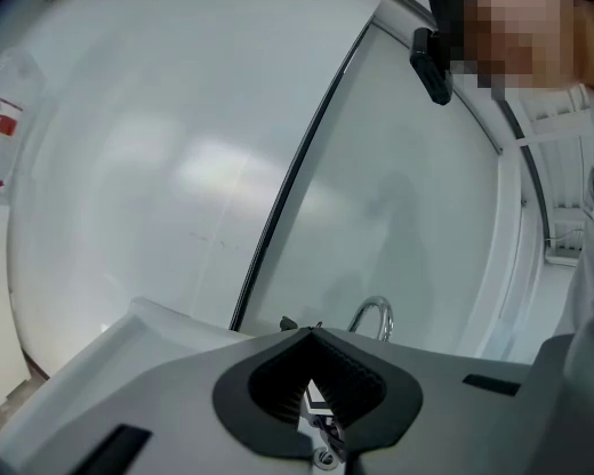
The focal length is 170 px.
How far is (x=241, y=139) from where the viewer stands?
360 mm

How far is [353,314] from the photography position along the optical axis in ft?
2.014

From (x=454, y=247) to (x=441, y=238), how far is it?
0.149 meters

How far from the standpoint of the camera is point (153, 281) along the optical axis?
1.069 ft

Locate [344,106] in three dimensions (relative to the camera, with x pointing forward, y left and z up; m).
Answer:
(0.585, -0.182, 0.528)

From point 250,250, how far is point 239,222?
6.7 cm

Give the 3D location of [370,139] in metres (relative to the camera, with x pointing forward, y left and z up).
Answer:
(0.609, -0.291, 0.398)

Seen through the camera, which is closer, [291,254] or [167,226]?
[167,226]

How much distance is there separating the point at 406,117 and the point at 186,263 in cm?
104.6

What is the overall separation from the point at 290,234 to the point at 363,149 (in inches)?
17.30

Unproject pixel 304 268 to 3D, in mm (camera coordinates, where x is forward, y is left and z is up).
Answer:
(568, -24, -105)

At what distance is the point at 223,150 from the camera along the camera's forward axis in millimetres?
353

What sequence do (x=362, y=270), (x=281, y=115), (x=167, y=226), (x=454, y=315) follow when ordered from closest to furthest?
(x=167, y=226) → (x=281, y=115) → (x=362, y=270) → (x=454, y=315)

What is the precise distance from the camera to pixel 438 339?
756 millimetres

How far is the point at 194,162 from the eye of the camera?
0.340 metres

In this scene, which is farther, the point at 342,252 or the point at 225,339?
the point at 342,252

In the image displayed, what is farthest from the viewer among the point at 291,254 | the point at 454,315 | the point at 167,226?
the point at 454,315

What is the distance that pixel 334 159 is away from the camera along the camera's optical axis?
58.0cm

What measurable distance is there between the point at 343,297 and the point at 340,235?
9.10 inches

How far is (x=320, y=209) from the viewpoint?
1.883 ft

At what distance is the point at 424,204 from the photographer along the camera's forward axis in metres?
0.678

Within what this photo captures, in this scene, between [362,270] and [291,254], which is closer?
[291,254]

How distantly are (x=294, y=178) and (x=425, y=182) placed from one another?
633mm
